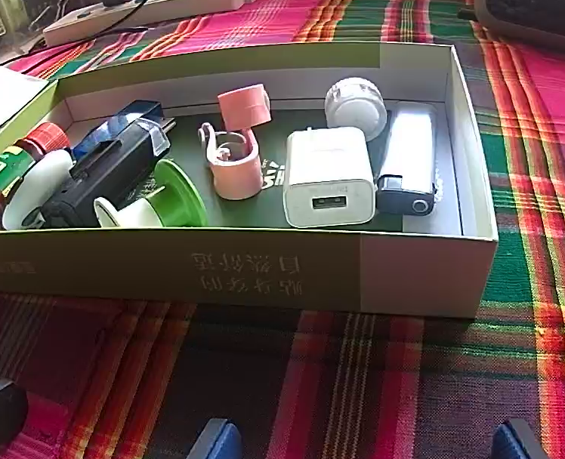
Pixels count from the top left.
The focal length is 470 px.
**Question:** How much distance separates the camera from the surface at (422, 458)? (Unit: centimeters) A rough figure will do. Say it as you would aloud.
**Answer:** eleven centimetres

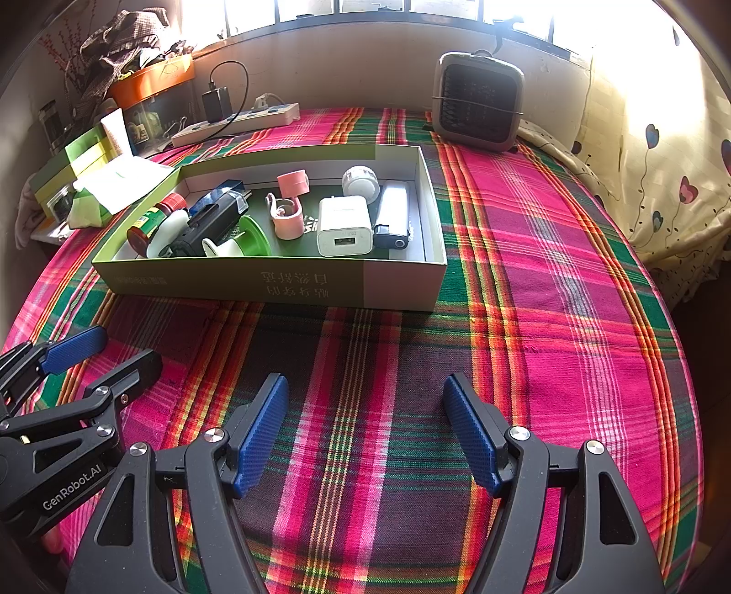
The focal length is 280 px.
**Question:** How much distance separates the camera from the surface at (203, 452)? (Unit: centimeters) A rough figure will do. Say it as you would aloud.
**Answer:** six centimetres

